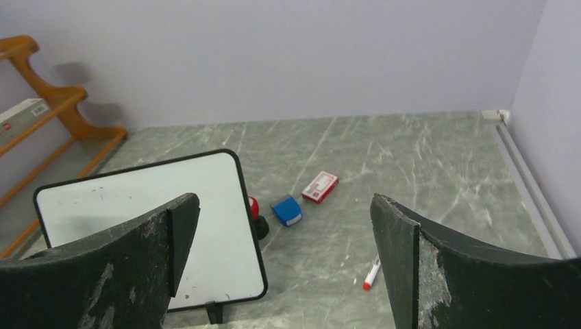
The whiteboard at (85, 205) sideways from the fingers: how far? A rough figure will do. Don't use digits.

left twenty-eight centimetres

In gripper-forward terms, how far away is the whiteboard at (85, 205) from the tips? A rough figure will do. Don't use digits.

thirteen centimetres

With respect to the gripper, is the white marker at (370, 284) located on the left or on the right?

right

